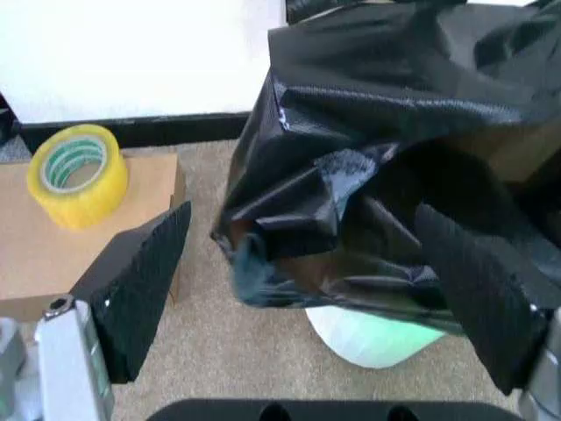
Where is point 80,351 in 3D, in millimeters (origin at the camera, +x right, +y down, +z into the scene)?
(-45, 23, 62)

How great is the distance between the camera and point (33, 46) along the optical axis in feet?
1.38

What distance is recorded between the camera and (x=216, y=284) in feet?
1.45

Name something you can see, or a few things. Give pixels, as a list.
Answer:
- bag (386, 174)

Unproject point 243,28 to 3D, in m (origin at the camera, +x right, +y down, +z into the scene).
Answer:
(-0.061, -0.222, 0.449)

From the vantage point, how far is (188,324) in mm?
412

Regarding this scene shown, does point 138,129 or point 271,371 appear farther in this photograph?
point 138,129

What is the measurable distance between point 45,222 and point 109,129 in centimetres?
17.4

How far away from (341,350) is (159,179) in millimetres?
337

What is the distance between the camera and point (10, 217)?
400 mm

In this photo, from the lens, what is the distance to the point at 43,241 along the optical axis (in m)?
0.39

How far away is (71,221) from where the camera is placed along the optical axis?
15.45 inches

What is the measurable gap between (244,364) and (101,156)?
0.33 m

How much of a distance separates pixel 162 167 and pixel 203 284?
15.9 cm

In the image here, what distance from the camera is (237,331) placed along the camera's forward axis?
0.41 metres

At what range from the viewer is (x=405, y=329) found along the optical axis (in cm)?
28.8

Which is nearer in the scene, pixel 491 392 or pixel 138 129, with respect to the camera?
pixel 491 392

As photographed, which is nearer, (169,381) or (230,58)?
(169,381)
